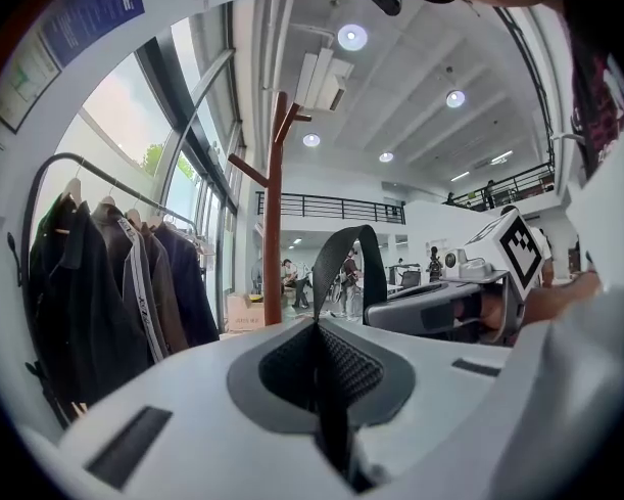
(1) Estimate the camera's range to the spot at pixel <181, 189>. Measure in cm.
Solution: Roughly 124.4 cm.
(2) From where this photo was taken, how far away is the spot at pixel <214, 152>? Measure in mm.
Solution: About 1656 mm from the camera.
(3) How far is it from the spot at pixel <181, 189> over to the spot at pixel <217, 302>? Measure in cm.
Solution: ~184.8 cm
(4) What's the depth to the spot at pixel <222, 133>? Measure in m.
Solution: The depth is 2.229 m.
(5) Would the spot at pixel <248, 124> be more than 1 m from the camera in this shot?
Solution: yes
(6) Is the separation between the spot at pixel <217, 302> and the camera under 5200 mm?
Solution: yes
